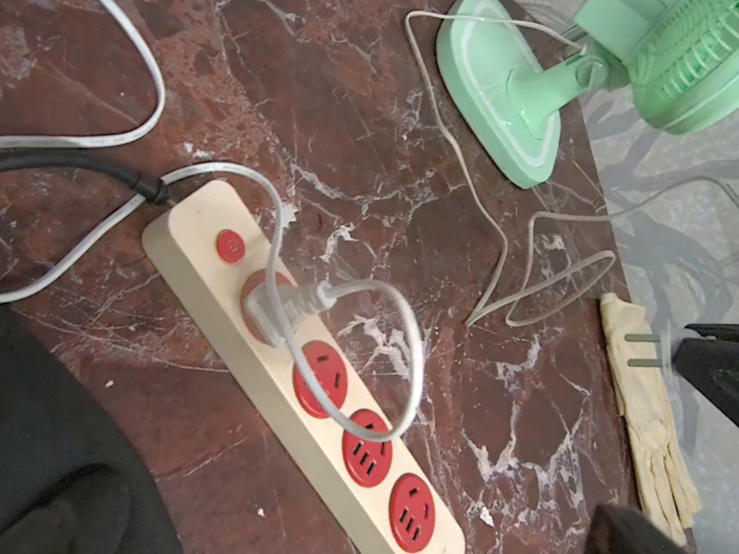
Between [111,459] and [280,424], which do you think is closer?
[111,459]

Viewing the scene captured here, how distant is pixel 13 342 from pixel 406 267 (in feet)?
0.872

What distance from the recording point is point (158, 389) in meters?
0.250

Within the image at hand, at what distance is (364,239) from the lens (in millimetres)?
381

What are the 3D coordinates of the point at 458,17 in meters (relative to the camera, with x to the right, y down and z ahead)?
(0.086, -0.243, 0.524)

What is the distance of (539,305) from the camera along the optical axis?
543mm

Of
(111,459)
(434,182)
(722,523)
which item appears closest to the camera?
(111,459)

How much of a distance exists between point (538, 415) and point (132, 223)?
37.6cm

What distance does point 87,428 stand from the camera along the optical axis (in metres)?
0.214

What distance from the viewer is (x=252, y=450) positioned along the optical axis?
0.914 feet

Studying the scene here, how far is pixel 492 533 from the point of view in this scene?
1.321 ft

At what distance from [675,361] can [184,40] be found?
0.310 m

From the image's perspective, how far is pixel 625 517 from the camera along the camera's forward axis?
9.2cm

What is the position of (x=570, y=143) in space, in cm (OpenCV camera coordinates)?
(26.4, -16.8, 72.5)

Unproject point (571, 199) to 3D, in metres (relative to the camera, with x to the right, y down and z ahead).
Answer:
(0.244, -0.091, 0.674)

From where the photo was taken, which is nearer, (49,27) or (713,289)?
(49,27)

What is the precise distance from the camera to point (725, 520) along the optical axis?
27.98 inches

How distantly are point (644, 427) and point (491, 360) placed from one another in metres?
0.266

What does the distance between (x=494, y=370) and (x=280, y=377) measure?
0.242 m

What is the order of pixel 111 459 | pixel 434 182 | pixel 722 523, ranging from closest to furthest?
pixel 111 459
pixel 434 182
pixel 722 523

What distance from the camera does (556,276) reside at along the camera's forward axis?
0.583 m

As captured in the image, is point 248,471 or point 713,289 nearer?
point 248,471

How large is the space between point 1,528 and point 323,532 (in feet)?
0.518
